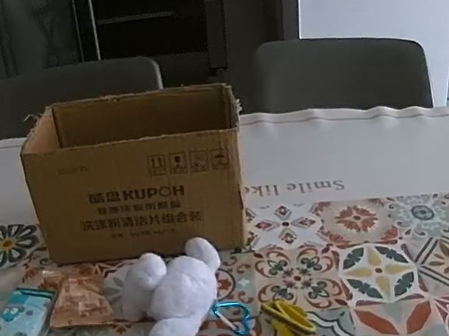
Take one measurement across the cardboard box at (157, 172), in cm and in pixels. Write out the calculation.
True size ≈ 22.8 cm
Opposite edges: (28, 185), (239, 165)
Size in the image = sqrt((239 - 28)^2 + (185 - 165)^2) = 212 px
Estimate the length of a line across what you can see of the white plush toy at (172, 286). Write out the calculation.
True size ≈ 8.6 cm
Opposite edges: (145, 253), (203, 322)
Size in the image = sqrt((203 - 145)^2 + (322 - 253)^2) = 90 px
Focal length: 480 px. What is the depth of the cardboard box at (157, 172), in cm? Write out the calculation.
Distance from the camera = focal length * true size / size in the image = 480 * 22.8 / 212 = 51.6 cm
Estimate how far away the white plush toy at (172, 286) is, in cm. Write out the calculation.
Distance from the camera = focal length * true size / size in the image = 480 * 8.6 / 90 = 45.9 cm
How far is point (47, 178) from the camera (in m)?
0.486
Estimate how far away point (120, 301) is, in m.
0.505
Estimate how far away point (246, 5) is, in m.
1.747
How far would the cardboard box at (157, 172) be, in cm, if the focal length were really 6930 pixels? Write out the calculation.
Distance from the camera = focal length * true size / size in the image = 6930 * 22.8 / 212 = 745.3 cm
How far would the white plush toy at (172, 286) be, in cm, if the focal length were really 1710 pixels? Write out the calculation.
Distance from the camera = focal length * true size / size in the image = 1710 * 8.6 / 90 = 163.4 cm
